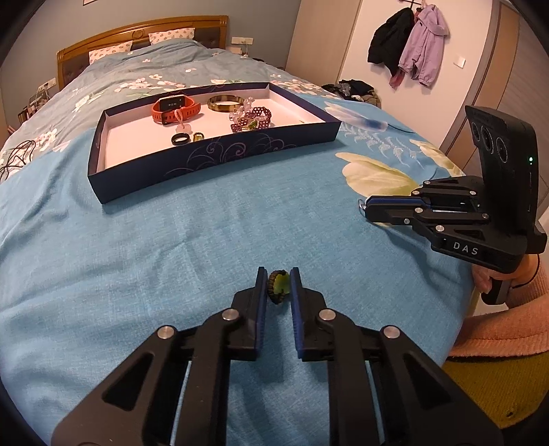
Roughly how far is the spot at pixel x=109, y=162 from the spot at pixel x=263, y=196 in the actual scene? 0.181 m
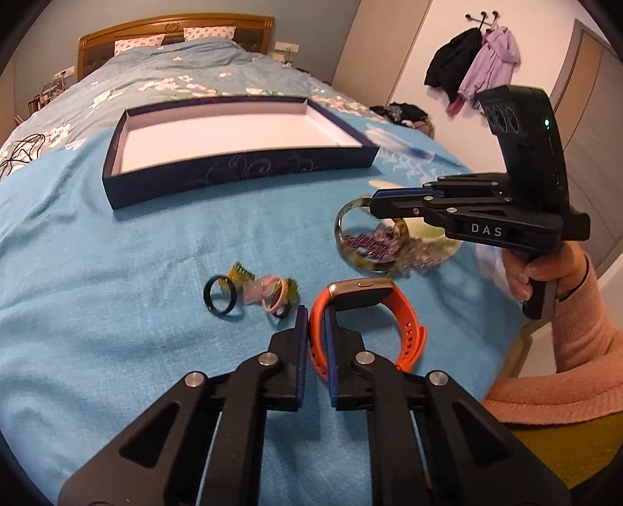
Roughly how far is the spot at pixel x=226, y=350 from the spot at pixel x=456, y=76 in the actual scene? 1.802 m
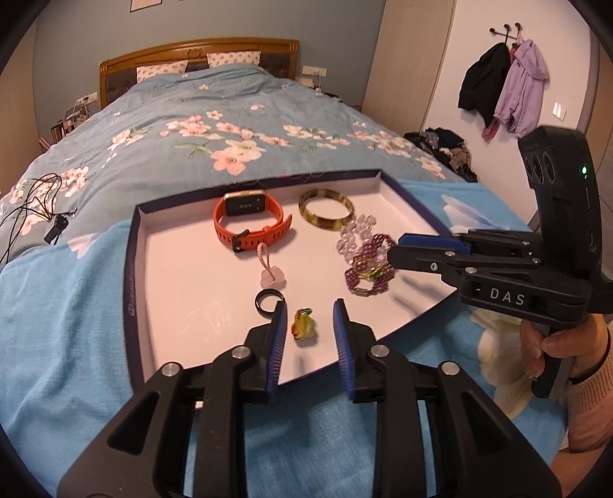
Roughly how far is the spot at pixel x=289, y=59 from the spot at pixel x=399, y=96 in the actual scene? 1.076 m
